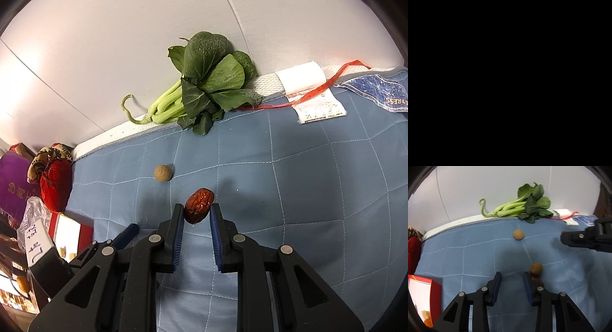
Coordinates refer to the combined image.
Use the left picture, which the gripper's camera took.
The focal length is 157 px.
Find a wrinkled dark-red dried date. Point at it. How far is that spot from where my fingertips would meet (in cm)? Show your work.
Where the fingertips would meet: pixel (197, 210), depth ≈ 12.9 cm
Wrinkled dark-red dried date: pixel (199, 208), depth ≈ 12.0 cm
Ahead = object depth - fingertip depth = 12.0 - 12.9 = -0.9 cm
Right of the fingertips ≈ 0.1 cm
Down from the fingertips ≈ -0.4 cm
Distance = √(ahead² + right² + down²) = √((-0.9)² + 0.1² + (-0.4)²) = 1.0 cm
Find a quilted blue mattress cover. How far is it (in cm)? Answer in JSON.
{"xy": [318, 184], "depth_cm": 11.6}
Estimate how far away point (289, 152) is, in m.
0.143
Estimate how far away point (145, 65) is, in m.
0.207
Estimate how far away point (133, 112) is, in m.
0.308
